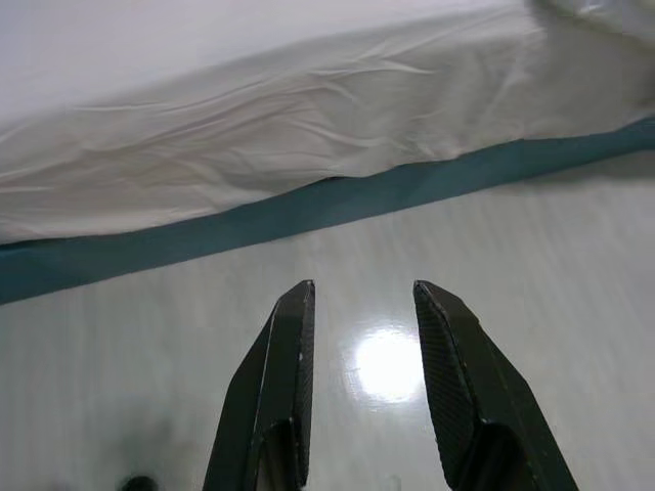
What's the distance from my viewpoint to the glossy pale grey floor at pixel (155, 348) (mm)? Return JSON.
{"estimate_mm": 743}
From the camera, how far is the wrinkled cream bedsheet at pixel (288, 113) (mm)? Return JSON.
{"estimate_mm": 479}
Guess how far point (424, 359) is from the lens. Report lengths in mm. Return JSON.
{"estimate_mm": 106}
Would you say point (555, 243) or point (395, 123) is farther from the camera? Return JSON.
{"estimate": "point (555, 243)"}
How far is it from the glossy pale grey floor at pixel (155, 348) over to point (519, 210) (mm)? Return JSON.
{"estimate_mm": 790}
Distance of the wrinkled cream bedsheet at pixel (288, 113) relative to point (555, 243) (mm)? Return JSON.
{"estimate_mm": 699}
